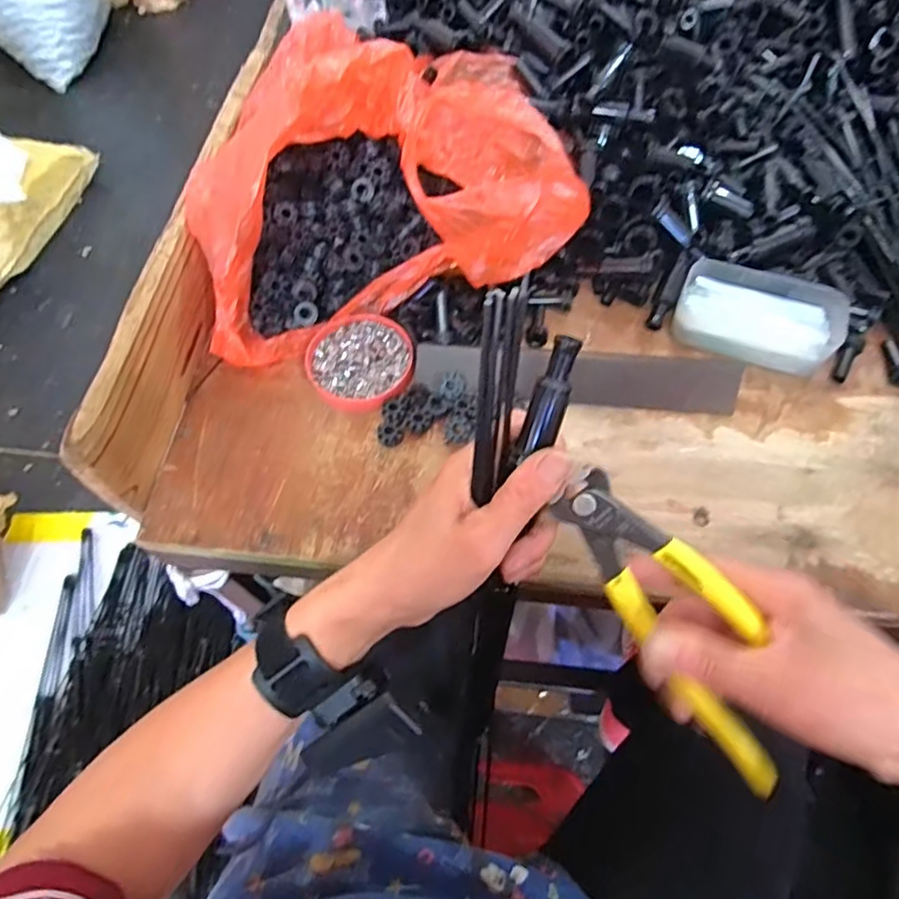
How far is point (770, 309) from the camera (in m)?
0.460
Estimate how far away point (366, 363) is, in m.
0.455
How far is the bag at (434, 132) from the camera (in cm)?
47.4
